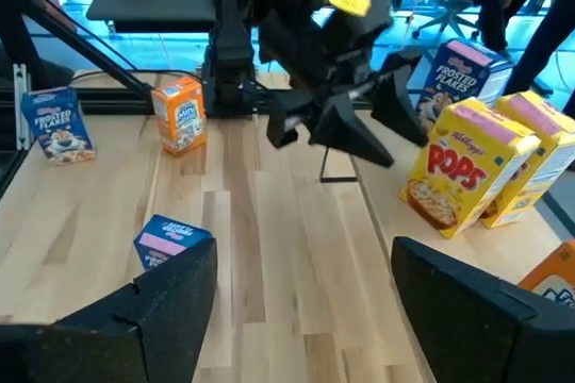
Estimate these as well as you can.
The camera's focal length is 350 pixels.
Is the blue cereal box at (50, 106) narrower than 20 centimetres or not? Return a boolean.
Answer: true
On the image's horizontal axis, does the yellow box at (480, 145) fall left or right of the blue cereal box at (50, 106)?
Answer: right
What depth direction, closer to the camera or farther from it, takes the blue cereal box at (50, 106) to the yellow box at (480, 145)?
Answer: closer
